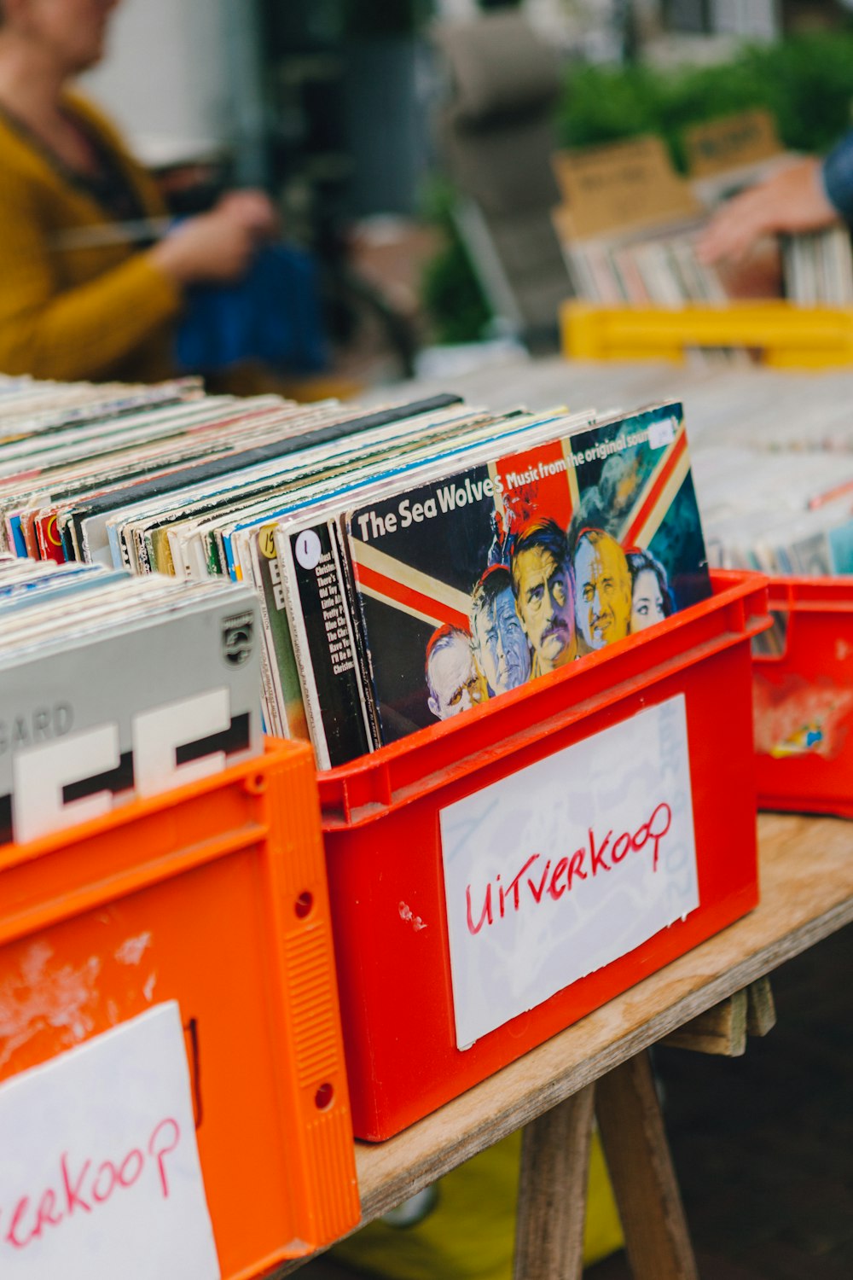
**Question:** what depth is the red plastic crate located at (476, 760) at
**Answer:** 1.70 m

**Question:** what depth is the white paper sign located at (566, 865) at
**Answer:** 1.79 m

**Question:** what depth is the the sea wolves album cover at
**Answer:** 1.75 m

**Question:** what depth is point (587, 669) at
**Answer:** 1.77 m

